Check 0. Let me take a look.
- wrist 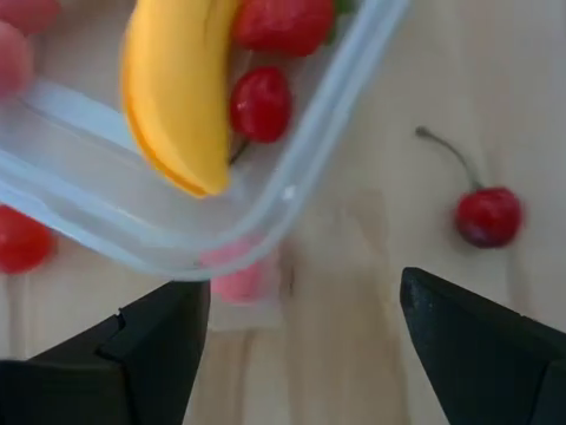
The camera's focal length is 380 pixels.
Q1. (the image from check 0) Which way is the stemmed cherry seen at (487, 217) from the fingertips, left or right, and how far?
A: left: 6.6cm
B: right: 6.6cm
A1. B

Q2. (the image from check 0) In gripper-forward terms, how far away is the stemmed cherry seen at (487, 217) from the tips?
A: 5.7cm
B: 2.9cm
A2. B

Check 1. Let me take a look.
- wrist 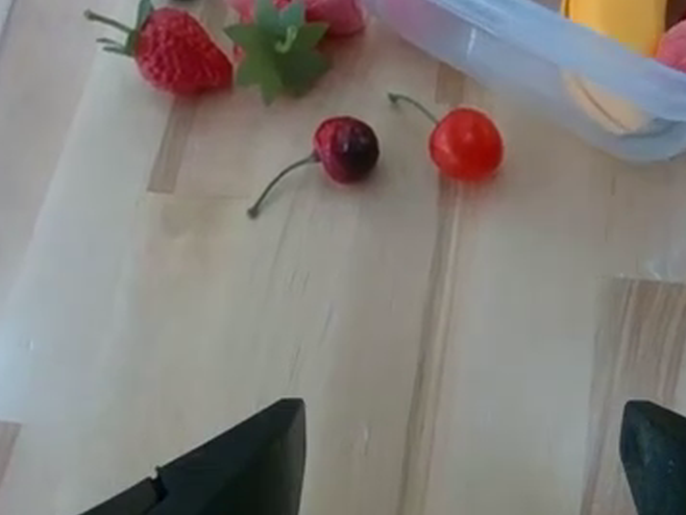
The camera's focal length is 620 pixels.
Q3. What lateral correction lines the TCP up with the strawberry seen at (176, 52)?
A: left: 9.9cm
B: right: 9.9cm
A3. A

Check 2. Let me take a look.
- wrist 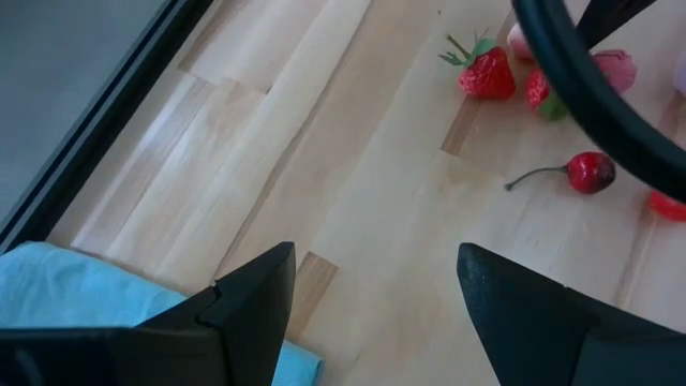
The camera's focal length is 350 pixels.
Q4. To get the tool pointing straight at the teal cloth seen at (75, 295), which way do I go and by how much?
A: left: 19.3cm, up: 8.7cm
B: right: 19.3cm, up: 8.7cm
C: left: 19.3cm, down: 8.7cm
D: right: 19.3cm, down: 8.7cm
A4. C

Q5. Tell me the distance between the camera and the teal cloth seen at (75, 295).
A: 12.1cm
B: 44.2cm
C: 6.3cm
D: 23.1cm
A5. D

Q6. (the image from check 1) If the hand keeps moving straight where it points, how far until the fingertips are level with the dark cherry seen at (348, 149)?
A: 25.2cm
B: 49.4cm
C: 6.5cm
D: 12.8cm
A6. D

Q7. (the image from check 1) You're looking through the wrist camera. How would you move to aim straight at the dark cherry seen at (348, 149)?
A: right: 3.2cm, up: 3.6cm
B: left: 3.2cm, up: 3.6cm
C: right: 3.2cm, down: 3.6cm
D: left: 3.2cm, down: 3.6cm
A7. B

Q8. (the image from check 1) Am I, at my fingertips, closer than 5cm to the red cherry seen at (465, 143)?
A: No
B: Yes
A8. A

